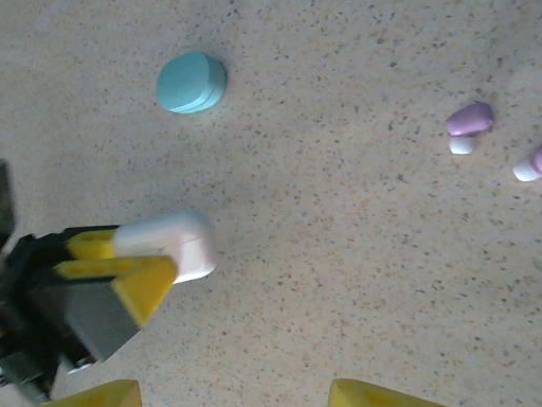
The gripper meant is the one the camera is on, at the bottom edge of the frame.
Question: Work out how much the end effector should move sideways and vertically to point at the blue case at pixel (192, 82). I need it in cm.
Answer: Left: 3.0 cm, up: 4.5 cm.

